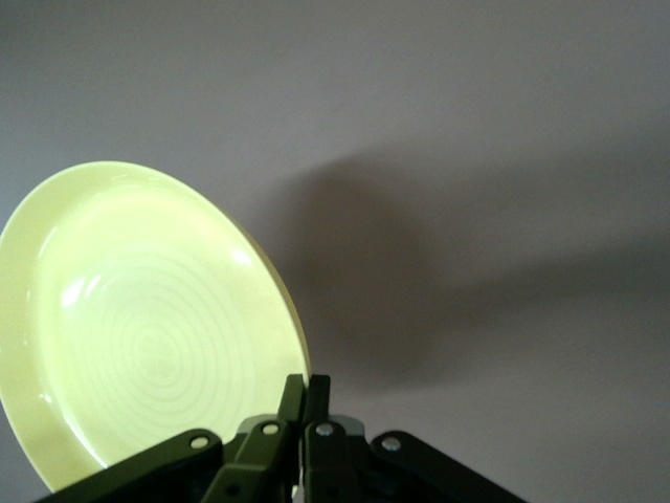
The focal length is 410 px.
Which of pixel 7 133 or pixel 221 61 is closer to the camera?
pixel 221 61

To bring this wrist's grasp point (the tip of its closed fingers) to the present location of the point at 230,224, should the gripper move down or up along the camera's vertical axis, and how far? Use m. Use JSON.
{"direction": "up", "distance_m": 0.070}

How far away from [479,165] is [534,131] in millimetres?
38

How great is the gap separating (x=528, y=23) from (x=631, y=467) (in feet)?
1.031

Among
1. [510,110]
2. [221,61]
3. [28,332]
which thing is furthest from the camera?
[221,61]

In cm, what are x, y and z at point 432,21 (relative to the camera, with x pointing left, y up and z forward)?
(-6.1, 14.9, 25.9)

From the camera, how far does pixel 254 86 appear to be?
30.5 centimetres

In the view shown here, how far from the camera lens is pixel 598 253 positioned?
0.263m

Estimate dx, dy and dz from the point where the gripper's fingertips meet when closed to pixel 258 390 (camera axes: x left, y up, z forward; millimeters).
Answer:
(26, -3, 21)

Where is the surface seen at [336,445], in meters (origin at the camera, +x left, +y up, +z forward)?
(0.000, -0.053, 0.110)

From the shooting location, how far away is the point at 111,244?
197 millimetres

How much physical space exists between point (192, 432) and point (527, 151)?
9.85 inches

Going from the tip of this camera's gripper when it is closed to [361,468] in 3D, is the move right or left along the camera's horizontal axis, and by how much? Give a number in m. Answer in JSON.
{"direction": "right", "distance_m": 0.017}

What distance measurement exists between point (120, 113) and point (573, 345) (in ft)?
1.317

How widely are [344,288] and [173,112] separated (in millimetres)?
201

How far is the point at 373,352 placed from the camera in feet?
1.085

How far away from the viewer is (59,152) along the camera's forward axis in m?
0.377

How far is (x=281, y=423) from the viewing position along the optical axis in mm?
121

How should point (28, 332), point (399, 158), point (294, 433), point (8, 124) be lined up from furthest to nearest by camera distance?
point (8, 124) → point (399, 158) → point (28, 332) → point (294, 433)

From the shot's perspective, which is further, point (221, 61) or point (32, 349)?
point (221, 61)

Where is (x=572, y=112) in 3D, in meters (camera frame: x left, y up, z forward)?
(-0.145, 0.087, 0.249)

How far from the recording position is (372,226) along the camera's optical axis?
12.00 inches

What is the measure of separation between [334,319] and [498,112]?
0.638 feet

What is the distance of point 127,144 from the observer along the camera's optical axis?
35.2 centimetres

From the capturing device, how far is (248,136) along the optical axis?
1.042 feet

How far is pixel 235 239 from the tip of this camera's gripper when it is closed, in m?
0.074

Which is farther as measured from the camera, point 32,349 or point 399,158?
point 399,158
